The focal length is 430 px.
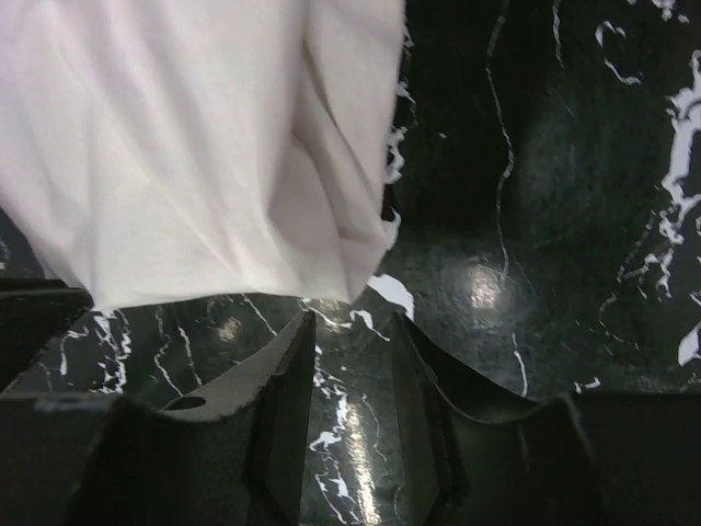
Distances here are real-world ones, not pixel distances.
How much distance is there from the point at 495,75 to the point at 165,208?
13.9cm

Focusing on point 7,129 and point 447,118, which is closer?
point 447,118

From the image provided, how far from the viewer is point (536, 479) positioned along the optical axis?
4.0 cm

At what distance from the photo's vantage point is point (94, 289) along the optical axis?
22.5cm

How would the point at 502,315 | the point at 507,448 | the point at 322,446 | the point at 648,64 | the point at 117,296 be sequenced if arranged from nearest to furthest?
1. the point at 507,448
2. the point at 648,64
3. the point at 502,315
4. the point at 117,296
5. the point at 322,446

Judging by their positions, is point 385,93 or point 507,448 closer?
point 507,448

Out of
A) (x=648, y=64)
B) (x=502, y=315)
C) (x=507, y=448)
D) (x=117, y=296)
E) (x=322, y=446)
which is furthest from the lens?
(x=322, y=446)

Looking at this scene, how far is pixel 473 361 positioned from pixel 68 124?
0.209m

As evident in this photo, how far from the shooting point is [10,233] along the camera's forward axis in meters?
0.242

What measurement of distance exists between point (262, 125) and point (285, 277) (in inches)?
2.22

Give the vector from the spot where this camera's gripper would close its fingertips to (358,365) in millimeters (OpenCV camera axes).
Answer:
(4, 31, 73)

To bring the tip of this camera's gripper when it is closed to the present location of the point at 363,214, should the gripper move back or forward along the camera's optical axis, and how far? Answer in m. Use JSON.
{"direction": "forward", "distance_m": 0.032}

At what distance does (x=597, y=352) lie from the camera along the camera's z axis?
0.189 meters

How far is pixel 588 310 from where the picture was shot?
0.183 meters

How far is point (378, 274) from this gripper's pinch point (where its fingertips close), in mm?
54

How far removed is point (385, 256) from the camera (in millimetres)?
195

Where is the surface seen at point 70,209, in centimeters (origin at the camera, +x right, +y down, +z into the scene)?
(-13.8, -2.8, 20.6)

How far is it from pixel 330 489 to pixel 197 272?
0.166m

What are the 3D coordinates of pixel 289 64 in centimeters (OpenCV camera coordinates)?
(-2.3, -7.1, 15.0)

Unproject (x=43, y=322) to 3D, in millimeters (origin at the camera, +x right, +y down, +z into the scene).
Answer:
(-151, 27, 206)

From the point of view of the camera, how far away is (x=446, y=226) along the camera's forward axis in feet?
0.600

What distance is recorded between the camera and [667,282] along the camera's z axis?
17.1 cm

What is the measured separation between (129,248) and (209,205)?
2.42 inches

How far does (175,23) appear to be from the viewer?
0.146 meters

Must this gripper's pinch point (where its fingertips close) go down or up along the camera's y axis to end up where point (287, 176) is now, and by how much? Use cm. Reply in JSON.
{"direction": "up", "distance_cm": 5.4}

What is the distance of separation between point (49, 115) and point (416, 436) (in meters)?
0.199

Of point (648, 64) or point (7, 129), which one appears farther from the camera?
point (7, 129)
